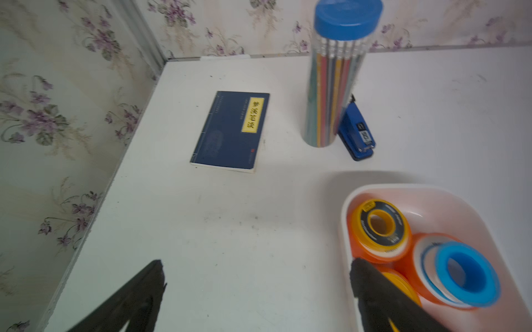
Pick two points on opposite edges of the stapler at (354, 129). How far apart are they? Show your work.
Physical size ≈ 4.9 cm
Endpoints: (340, 137), (366, 124)
Size in pixels = √((366 - 340)² + (137 - 124)²) = 29 px
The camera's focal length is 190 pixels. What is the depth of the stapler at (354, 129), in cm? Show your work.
Depth = focal length · physical size / size in pixels = 190 · 4.9 / 29 = 32.1 cm
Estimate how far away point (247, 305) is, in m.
0.25
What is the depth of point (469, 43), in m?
0.46
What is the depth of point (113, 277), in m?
0.29
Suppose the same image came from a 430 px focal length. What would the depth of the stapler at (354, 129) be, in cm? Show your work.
Depth = focal length · physical size / size in pixels = 430 · 4.9 / 29 = 72.7 cm
